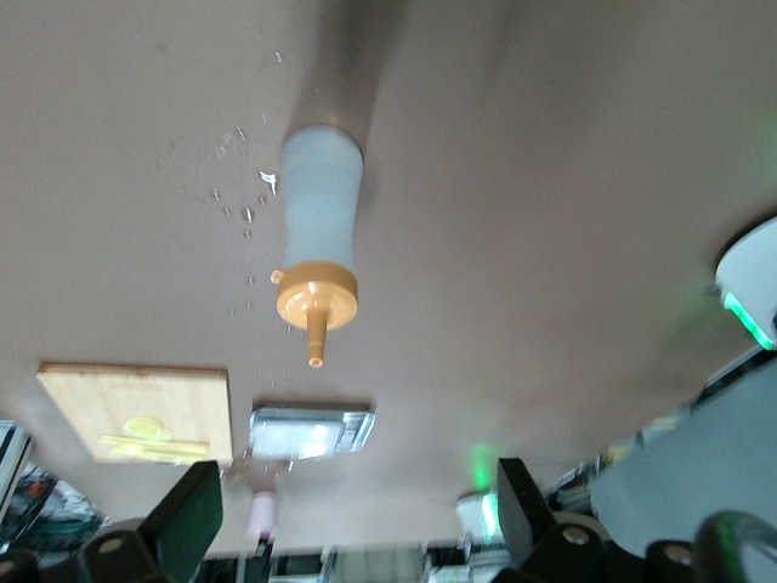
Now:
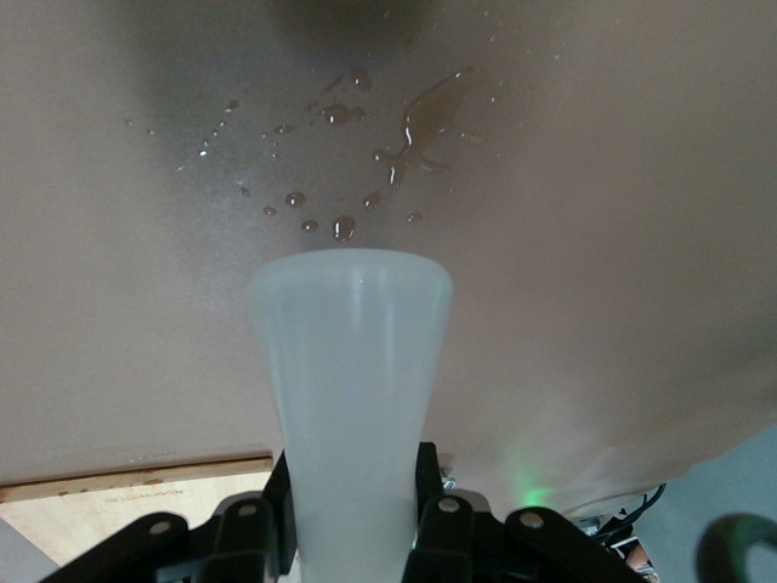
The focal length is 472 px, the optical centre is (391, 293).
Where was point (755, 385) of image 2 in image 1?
[632, 372]
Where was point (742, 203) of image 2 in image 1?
[533, 221]
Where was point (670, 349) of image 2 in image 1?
[530, 327]
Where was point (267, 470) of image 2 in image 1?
[222, 379]
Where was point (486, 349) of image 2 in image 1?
[371, 307]
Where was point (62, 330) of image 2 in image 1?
[84, 259]
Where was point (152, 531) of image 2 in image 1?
on the gripper
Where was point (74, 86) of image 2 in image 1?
[91, 130]
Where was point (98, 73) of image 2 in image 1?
[103, 125]
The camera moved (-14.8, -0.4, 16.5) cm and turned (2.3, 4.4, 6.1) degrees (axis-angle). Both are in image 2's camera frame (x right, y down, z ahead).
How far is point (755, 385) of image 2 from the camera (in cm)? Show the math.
Same point in image 1: (632, 372)
Lens distortion: small
Corrected for the turn = (632, 372) rotated by (-2.3, -4.4, -6.1) degrees = (597, 365)
Parallax in x = 597 − 755 = -158 px
Pixels from centre = 597 − 391 = 206 px
Depth = (focal length × move right − pixels from centre × move ahead) ÷ parallax = (472 × (-14.8) − 206 × 16.5) ÷ (-158) = (-6985.6 − 3399) ÷ (-158) = -10384.6 ÷ (-158) = 65.7 cm
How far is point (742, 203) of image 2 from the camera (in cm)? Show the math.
Same point in image 1: (533, 221)
Lens distortion: small
Corrected for the turn = (533, 221) rotated by (-2.3, -4.4, -6.1) degrees = (486, 229)
Parallax in x = 486 − 742 = -256 px
Pixels from centre = 486 − 391 = 95 px
Depth = (focal length × move right − pixels from centre × move ahead) ÷ parallax = (472 × (-14.8) − 95 × 16.5) ÷ (-256) = (-6985.6 − 1567.5) ÷ (-256) = -8553.1 ÷ (-256) = 33.4 cm
